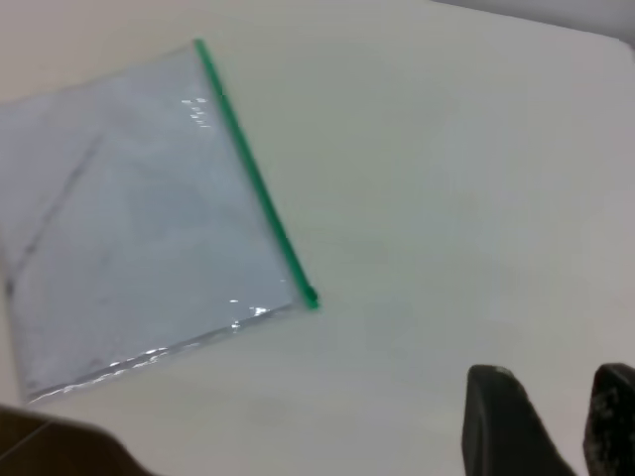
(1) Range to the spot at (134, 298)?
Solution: In this image, the depth of the spot at (134, 298) is roughly 49.9 centimetres.
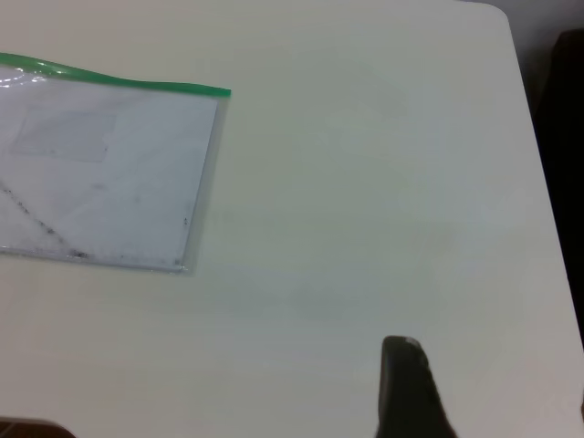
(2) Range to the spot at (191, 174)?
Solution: In this image, the depth of the spot at (191, 174) is roughly 56.1 centimetres.
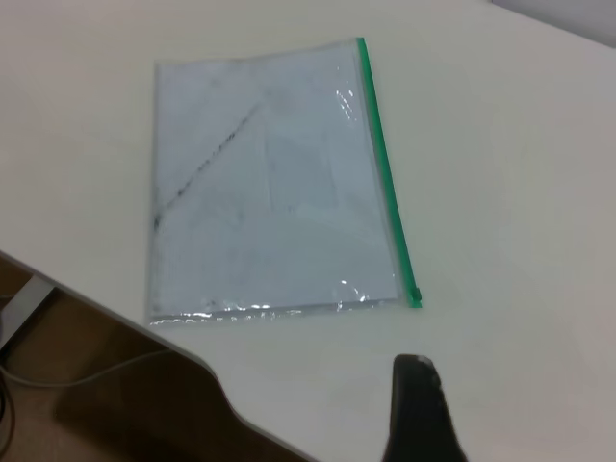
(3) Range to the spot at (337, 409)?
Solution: In this image, the depth of the spot at (337, 409) is roughly 46.0 centimetres.
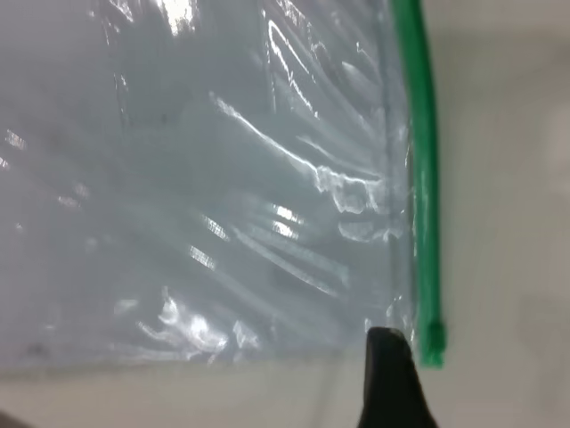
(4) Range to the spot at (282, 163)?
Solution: In this image, the depth of the spot at (282, 163) is roughly 22.6 centimetres.
